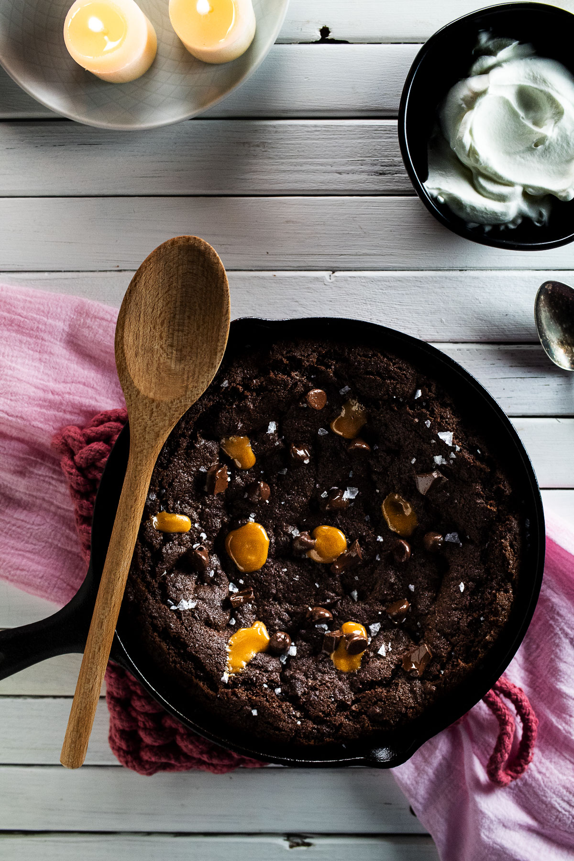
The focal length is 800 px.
[request] Estimate depth: the wooden spoon handle seen at (106, 607). (in inches) Leave out the unit.
[reply] 16.7
[request] narrower than 10 inches, the red crochet trivet seen at (167, 733)?
[reply] Yep.
[request] width of the black skillet rim seen at (457, 697)? (in inches) Leave out the unit.
[reply] 10.2
[request] For the chocolate skillet cookie seen at (321, 546), is its width over 7 inches?
[reply] Yep.
